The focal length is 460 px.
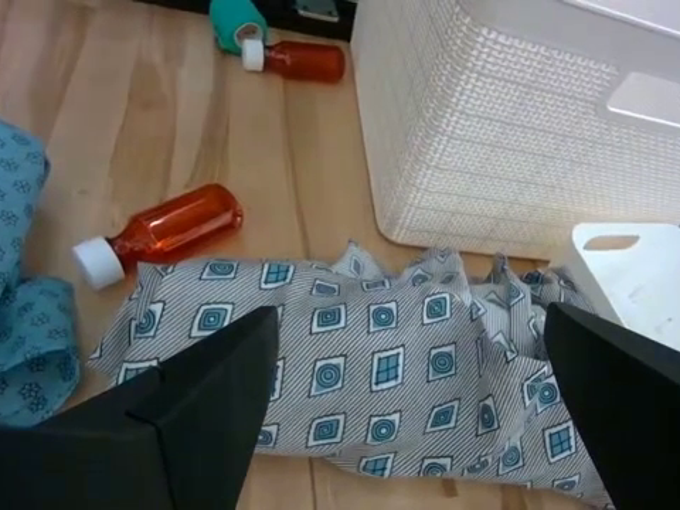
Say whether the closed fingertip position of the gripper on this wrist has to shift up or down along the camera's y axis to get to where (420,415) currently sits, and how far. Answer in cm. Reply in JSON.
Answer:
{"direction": "down", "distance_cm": 6.3}

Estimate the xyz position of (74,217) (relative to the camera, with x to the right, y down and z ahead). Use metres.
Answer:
(-0.182, -0.026, 0.333)

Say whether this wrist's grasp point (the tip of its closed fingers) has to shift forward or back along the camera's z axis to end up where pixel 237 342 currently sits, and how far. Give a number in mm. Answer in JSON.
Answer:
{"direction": "back", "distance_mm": 22}

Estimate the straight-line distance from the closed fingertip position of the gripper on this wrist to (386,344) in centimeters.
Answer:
12.7

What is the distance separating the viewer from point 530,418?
24.7 cm

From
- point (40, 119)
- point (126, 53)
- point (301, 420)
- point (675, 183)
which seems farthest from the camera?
point (126, 53)

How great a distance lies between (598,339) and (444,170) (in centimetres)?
24.0

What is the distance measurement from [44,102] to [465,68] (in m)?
0.342

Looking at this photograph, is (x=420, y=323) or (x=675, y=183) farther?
(x=675, y=183)

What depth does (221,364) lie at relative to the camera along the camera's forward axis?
7.7 cm

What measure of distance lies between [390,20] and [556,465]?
0.353 m

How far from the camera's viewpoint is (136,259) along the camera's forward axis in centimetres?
30.7

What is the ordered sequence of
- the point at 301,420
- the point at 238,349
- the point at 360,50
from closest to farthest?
the point at 238,349 < the point at 301,420 < the point at 360,50

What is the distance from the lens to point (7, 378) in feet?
0.840

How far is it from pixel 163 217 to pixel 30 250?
0.275ft

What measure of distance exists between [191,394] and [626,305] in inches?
17.52

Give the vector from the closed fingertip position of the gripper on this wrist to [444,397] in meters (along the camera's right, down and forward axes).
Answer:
(0.033, 0.055, 0.124)

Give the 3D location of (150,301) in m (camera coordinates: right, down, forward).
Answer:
(-0.087, 0.021, 0.221)

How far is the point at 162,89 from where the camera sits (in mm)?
439

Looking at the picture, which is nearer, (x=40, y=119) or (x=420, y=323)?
(x=420, y=323)

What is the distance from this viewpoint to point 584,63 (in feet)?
0.790

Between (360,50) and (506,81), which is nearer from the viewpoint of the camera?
(506,81)

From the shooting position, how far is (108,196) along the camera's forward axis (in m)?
0.351

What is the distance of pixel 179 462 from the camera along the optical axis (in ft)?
0.215

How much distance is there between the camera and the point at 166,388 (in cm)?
6.9

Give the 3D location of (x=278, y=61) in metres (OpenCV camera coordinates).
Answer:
(-0.063, -0.201, 0.485)

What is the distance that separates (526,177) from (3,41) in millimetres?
460
